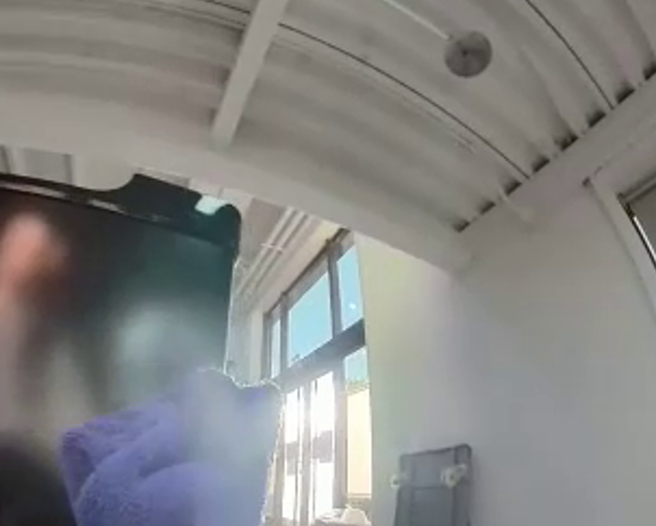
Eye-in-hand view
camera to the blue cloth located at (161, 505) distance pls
Around 0.065 metres.
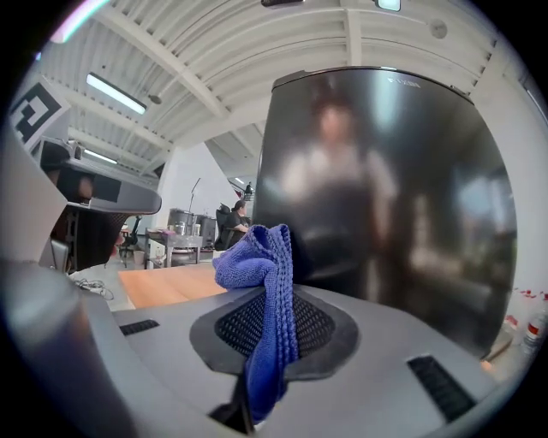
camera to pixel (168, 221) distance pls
Around 2.357 metres.
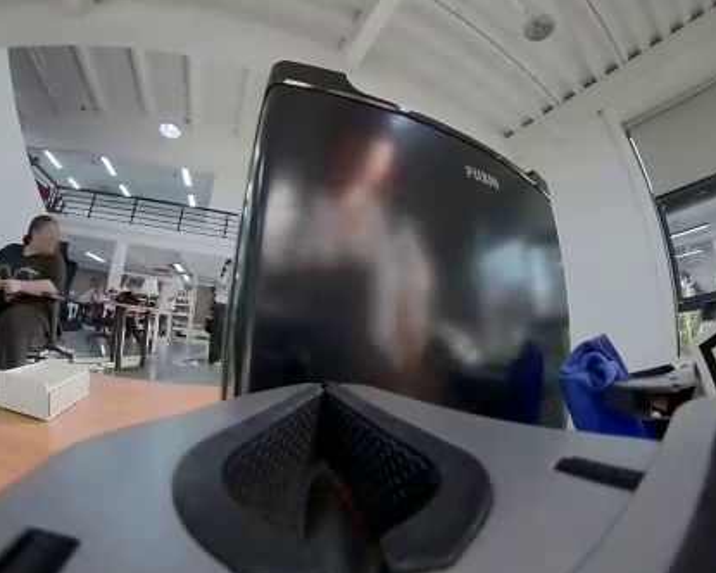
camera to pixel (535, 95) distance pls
Around 1.779 metres.
